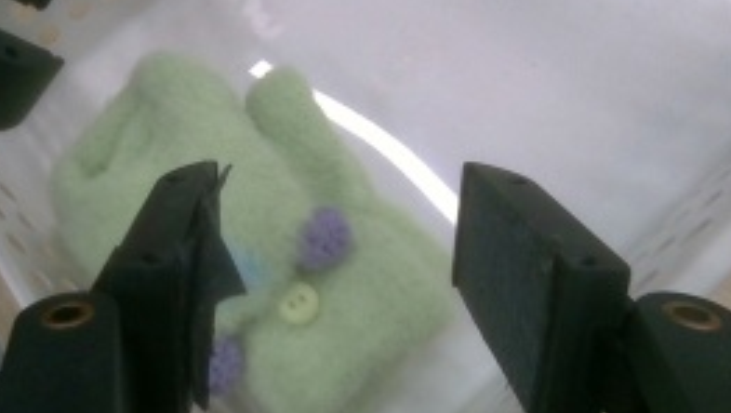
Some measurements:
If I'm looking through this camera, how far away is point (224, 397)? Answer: 19.3 cm
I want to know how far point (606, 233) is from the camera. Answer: 20.1 cm
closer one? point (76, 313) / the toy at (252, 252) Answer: point (76, 313)
